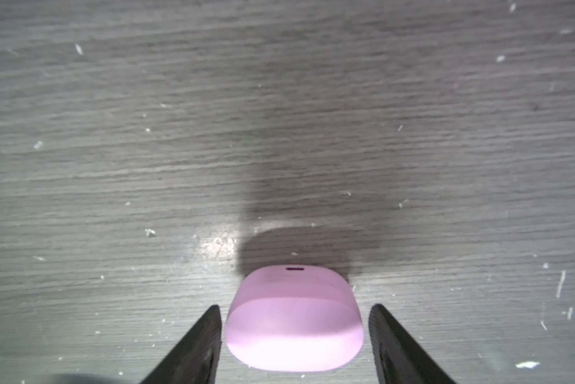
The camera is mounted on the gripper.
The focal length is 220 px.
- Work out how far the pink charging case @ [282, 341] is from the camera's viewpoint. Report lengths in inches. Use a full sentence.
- Along the camera's viewing axis, the pink charging case is 3.4 inches out.
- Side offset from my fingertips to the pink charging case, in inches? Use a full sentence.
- The TCP must translate sideways to align with the pink charging case, by 0.3 inches left.
